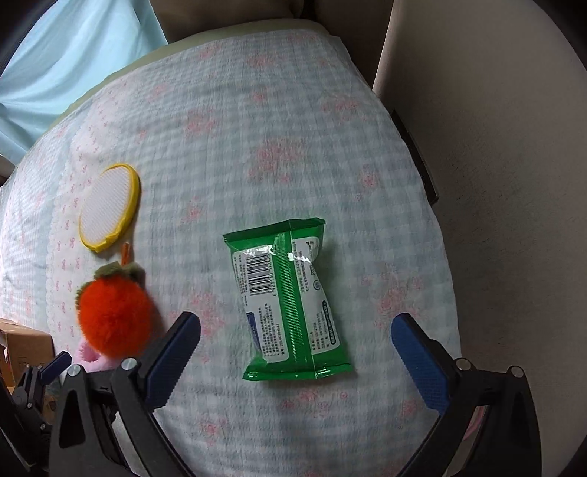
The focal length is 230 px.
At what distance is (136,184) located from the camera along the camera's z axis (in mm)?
202

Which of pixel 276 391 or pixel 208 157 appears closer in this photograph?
pixel 276 391

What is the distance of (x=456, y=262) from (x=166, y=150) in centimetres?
47.3

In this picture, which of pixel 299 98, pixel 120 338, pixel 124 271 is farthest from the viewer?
pixel 299 98

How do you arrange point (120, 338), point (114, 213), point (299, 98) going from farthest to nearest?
1. point (299, 98)
2. point (114, 213)
3. point (120, 338)

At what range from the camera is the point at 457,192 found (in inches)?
12.14

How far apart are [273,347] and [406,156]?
20.1cm

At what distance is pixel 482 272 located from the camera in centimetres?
26.0

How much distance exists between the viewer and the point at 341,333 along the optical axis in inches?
6.27

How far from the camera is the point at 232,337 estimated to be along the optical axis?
163mm

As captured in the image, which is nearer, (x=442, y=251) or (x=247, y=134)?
(x=442, y=251)

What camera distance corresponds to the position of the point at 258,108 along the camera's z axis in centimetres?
22.5

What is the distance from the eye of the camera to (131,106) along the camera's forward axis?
0.259 metres

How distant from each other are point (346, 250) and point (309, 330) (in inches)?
2.79

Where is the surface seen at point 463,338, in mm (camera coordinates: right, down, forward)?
(309, 177, 297)

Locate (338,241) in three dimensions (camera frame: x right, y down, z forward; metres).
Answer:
(0.036, 0.002, 0.179)

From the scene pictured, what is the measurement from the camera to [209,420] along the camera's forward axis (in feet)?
0.461

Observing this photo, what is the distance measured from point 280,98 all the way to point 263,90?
0.096ft

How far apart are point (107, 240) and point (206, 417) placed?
0.198m

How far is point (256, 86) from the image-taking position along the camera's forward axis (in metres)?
0.238

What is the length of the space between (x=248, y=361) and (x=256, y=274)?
7.3cm

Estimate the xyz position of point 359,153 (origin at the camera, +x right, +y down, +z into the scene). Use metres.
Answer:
(0.062, -0.081, 0.199)

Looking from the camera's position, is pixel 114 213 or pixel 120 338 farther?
pixel 114 213
